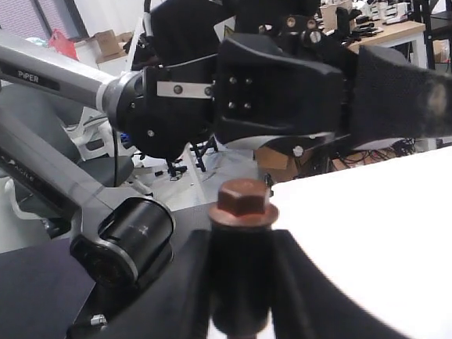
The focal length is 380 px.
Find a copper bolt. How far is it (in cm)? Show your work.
Location: (242, 206)
Endpoints: (216, 203), (270, 203)
Apparent size = 270 - 216 = 54 px
True size ~ 1.6 cm
Distance from the camera = focal length * true size / apparent size = 380 * 1.6 / 54 = 11.3 cm
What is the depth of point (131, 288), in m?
0.411
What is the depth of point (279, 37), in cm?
21.2
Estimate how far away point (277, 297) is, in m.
0.102
